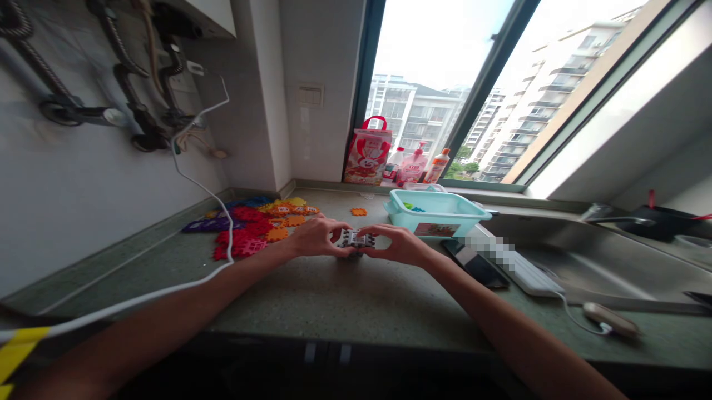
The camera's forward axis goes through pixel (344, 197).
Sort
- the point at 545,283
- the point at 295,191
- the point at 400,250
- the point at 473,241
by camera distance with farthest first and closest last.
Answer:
the point at 295,191, the point at 473,241, the point at 545,283, the point at 400,250

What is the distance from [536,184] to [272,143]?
118.5cm

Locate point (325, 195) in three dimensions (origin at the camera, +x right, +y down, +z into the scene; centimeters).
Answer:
(-8.0, -1.3, 71.7)

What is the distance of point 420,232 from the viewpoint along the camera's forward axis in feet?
1.575

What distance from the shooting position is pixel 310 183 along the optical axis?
0.792 m

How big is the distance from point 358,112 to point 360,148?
22.9 cm

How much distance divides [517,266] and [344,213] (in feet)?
1.496

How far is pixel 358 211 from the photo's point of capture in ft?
1.960

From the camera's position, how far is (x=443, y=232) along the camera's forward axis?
0.479 m

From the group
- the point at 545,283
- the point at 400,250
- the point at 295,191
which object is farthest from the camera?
the point at 295,191

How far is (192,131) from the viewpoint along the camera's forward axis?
42.0 cm

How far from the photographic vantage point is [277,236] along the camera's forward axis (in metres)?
0.444

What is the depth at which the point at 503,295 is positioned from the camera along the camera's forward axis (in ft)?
1.123

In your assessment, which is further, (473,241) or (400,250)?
(473,241)

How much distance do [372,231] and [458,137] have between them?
71.3cm

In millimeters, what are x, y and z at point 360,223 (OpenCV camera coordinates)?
(50, 109, 544)

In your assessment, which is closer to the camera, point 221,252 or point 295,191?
point 221,252

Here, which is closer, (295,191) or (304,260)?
(304,260)

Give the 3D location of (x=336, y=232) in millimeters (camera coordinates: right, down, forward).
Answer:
(-19, 101, 375)

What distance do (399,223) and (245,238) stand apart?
400 mm

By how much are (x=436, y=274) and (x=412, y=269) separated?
92 mm

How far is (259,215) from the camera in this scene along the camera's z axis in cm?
51.9

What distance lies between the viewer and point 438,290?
338mm
